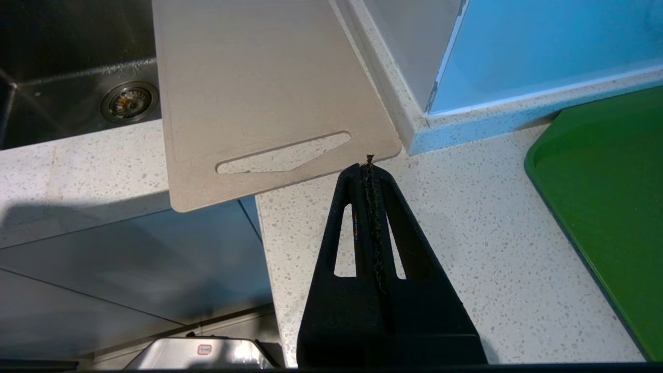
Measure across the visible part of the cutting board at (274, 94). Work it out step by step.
Physical span ≈ 25.2 cm
Edge pixels: (162, 106), (371, 84)
Span in the image = √((371 − 162)² + (106 − 84)²) = 210 px
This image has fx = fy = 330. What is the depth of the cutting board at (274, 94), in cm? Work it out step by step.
Distance from the camera = focal length × physical span ÷ span in the image = 330 × 25.2 ÷ 210 = 39.6 cm
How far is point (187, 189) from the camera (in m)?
0.342
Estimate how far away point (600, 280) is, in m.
0.292
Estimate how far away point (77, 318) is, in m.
0.658
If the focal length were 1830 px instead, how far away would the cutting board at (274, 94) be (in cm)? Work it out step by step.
Distance from the camera = focal length × physical span ÷ span in the image = 1830 × 25.2 ÷ 210 = 219.6 cm
